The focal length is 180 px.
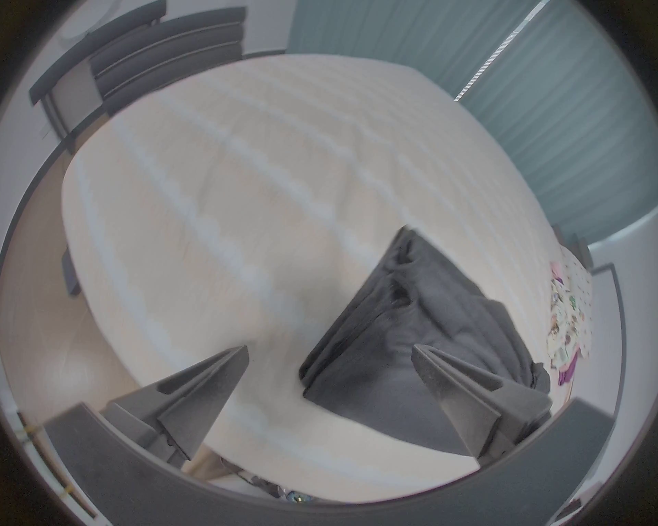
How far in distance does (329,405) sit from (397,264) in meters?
0.129

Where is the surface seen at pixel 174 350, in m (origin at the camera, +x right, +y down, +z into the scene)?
(-0.103, 0.059, 0.089)

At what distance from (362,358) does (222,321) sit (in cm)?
10.3

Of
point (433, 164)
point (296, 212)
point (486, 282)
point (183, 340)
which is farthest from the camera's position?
point (433, 164)

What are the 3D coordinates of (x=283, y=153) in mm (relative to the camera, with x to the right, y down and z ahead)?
(-44, -109, 156)

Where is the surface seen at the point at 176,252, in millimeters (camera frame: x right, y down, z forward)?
(-111, -7, 106)

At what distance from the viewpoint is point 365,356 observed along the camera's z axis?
12.4cm

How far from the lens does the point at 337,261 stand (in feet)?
0.464

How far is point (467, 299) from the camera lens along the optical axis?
0.170 m

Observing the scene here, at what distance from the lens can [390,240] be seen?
0.163 meters

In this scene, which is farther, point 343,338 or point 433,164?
point 433,164

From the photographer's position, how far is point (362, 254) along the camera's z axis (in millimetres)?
150

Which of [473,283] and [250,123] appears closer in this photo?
[250,123]

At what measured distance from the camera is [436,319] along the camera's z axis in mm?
150

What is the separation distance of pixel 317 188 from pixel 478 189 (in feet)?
1.103

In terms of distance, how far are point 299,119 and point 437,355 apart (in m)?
0.261

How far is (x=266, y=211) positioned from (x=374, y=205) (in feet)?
0.335

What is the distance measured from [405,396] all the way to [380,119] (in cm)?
36.0

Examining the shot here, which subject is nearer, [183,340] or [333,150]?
[183,340]

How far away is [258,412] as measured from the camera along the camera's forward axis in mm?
93

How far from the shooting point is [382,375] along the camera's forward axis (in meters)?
0.123

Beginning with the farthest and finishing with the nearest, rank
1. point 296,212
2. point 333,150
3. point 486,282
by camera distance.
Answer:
point 486,282 > point 333,150 > point 296,212

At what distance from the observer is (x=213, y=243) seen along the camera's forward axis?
4.58 inches
